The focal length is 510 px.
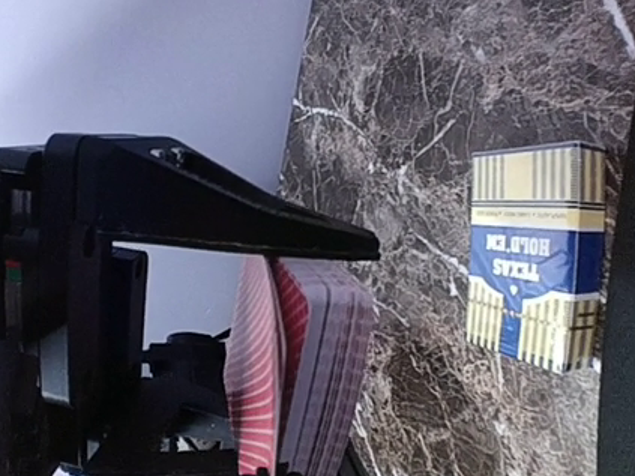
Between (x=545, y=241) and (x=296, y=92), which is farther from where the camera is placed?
(x=296, y=92)

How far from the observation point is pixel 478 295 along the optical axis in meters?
0.234

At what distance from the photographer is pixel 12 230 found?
0.363ft

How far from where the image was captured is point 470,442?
0.850 ft

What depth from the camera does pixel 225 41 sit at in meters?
0.507

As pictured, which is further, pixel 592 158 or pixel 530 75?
pixel 530 75

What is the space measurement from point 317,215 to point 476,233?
0.125 metres

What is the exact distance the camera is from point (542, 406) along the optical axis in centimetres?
21.4

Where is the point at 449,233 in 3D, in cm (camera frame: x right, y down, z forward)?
(7.5, -0.2, 28.6)

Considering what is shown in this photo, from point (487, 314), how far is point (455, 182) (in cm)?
8.5

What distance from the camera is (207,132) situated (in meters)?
0.551

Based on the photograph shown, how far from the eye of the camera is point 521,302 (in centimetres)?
20.7

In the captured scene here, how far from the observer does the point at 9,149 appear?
4.27 inches

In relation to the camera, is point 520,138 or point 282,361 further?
point 520,138

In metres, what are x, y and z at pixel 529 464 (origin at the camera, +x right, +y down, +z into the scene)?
(0.103, 0.107, 0.217)

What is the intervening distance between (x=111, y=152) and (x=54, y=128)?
0.460 meters

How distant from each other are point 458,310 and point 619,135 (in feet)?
0.437
